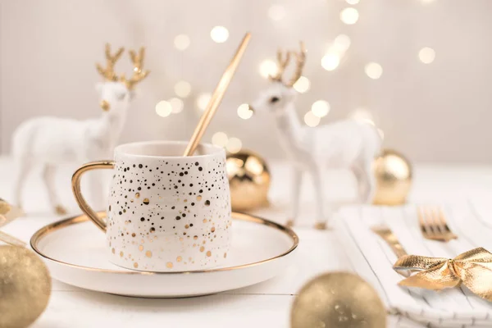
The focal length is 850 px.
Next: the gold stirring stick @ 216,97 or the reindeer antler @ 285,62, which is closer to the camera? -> gold stirring stick
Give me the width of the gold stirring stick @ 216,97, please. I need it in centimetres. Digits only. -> 0.7
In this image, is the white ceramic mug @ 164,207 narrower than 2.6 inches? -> No
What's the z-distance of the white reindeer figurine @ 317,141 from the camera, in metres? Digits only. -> 0.784
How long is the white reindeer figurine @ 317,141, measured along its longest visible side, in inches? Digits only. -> 6.3
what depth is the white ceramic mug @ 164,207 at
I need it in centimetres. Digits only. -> 56.3
